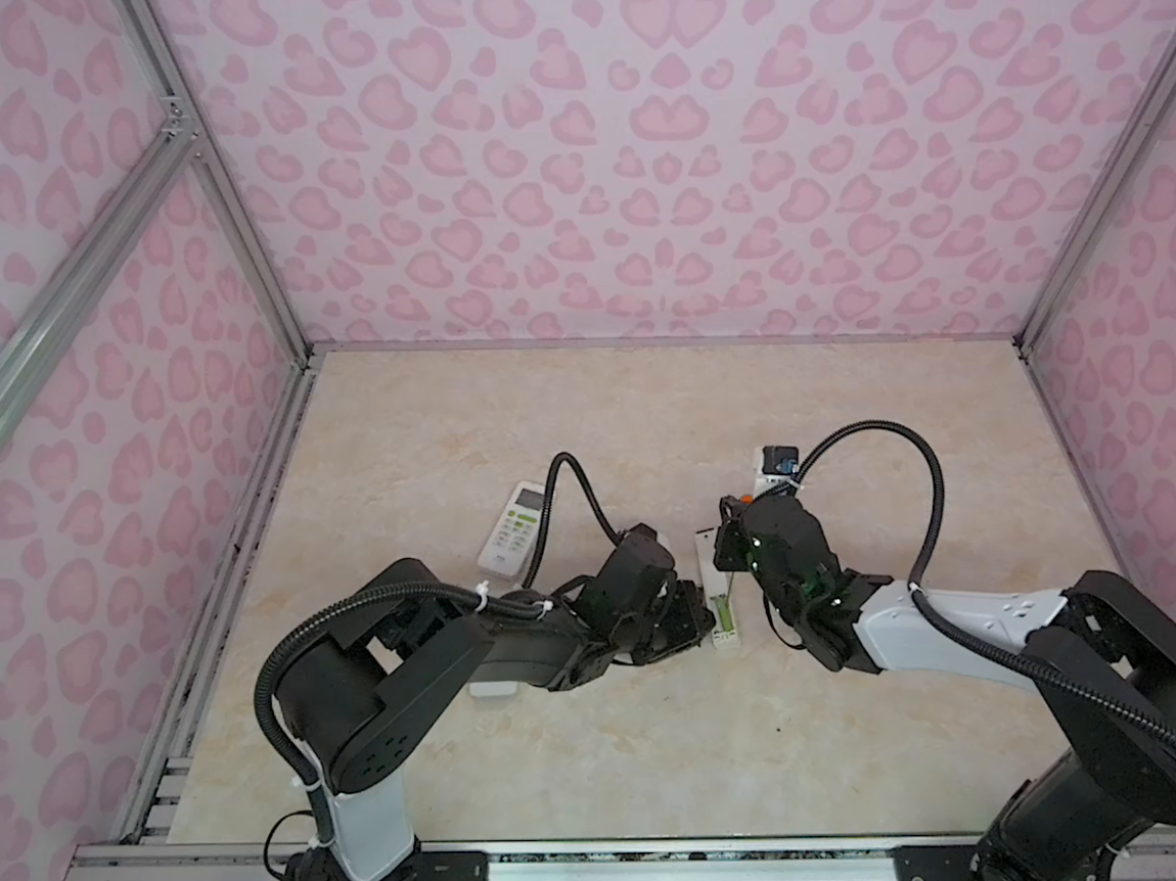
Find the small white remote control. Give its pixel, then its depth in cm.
(508, 689), 88.2 cm
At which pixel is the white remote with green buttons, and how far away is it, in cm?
(517, 523), 100.1 cm
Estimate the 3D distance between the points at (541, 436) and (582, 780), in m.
0.473
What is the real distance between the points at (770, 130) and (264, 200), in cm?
69.0
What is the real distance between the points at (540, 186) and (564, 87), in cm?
14.7
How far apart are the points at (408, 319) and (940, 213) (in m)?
0.816
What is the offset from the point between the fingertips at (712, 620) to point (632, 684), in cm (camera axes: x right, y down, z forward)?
-9.5, 6.6, -2.6
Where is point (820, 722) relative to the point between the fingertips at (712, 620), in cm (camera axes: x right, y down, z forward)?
11.5, 9.8, -5.6
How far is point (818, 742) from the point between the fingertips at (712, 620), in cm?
17.3
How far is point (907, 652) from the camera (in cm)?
62.4
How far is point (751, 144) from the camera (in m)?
1.006
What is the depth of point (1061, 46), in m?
0.912
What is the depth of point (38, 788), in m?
0.734
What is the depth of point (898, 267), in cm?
116.2
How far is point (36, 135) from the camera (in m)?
0.731
